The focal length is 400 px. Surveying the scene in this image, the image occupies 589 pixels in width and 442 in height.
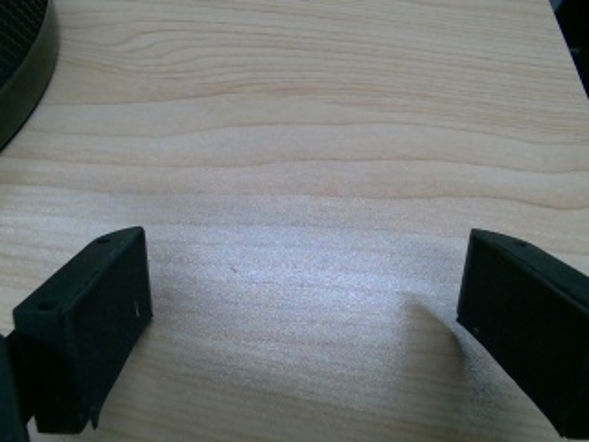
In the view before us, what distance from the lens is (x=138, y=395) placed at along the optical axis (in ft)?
0.293

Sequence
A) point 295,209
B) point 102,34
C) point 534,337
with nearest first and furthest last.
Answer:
point 534,337 < point 295,209 < point 102,34

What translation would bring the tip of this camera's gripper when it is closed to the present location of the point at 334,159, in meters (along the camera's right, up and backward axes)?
(0.011, 0.026, -0.018)

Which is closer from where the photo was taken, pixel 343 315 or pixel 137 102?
pixel 343 315

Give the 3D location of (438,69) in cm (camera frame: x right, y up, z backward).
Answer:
(5.6, 5.9, -16.0)

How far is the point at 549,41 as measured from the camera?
177 mm

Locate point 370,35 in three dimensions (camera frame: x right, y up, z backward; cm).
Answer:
(3.1, 7.6, -16.6)

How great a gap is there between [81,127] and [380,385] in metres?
0.117

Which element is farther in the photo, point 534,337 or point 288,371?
point 288,371

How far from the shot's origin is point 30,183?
0.113 meters

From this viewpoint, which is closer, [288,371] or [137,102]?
[288,371]

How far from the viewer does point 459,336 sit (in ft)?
0.348

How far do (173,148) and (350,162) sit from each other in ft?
0.187

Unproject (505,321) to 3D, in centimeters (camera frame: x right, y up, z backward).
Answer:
(3.9, -1.9, -7.8)

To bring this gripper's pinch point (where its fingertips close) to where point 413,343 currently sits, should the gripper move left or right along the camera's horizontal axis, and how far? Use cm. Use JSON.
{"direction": "right", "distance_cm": 2.9}

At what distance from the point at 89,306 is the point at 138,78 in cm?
10.5

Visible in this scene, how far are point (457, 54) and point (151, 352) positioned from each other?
158 mm

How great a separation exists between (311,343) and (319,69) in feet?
0.337

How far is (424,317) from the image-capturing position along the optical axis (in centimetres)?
10.7

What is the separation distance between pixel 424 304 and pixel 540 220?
5.1cm

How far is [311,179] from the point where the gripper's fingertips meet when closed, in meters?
0.024

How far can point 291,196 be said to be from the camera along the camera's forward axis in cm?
12.2

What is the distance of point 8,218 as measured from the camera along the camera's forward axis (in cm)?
10.7

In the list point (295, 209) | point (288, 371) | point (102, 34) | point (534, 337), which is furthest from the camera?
point (102, 34)

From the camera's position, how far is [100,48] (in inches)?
5.73

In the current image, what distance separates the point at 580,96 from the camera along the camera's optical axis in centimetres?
16.0

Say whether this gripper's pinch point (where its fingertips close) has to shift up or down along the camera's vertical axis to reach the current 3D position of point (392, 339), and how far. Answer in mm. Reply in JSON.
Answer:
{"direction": "down", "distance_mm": 24}
